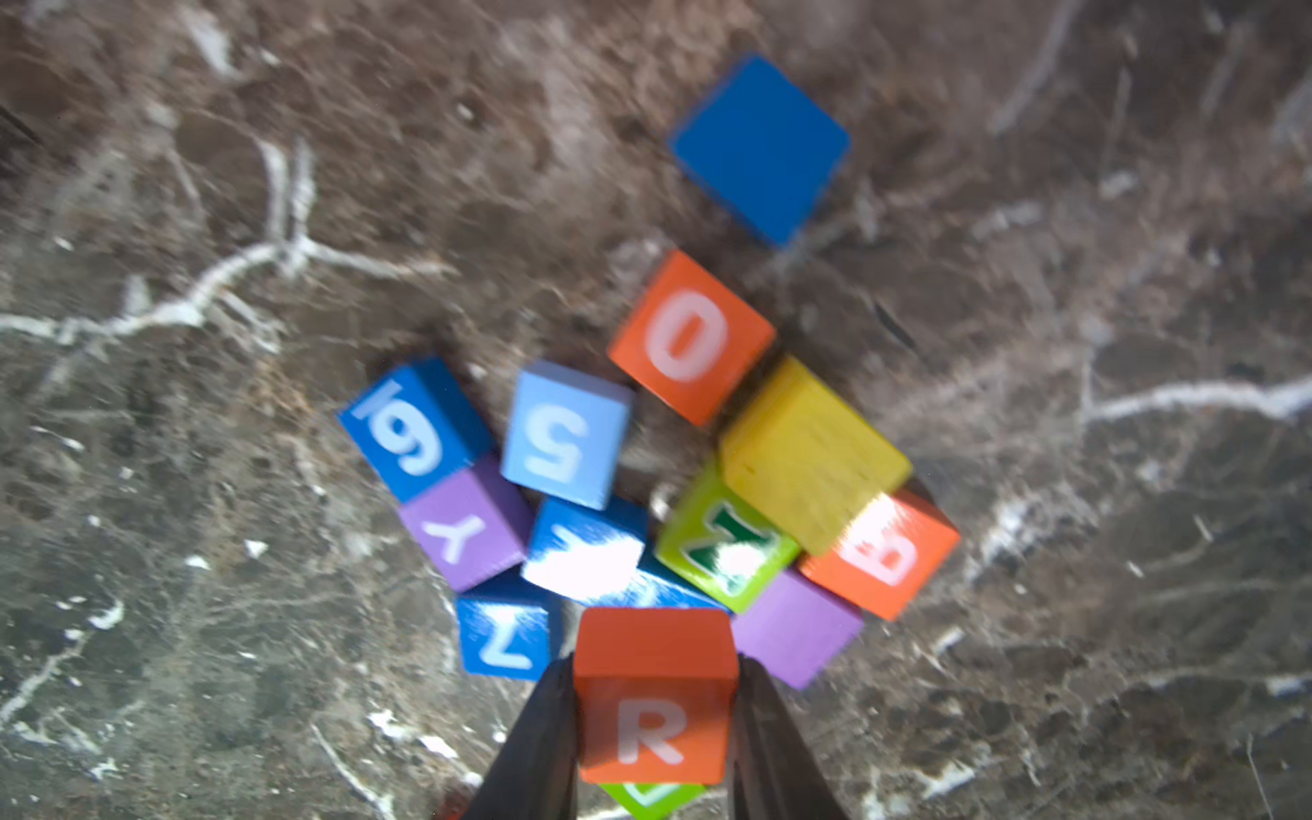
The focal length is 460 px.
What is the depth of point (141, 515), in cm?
17.0
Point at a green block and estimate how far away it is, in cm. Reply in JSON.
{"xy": [721, 544], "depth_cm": 12.2}
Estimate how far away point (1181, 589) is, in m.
0.132
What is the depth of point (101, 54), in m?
0.124
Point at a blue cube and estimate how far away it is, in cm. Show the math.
Position in the image: (762, 149)
Opposite edges: (721, 199), (809, 97)
Span in pixels = √((809 - 721)² + (199 - 97)²) = 135 px
True span ≈ 3.2 cm
Distance from the camera = focal length × true span / span in pixels = 460 × 3.2 / 135 = 10.9 cm
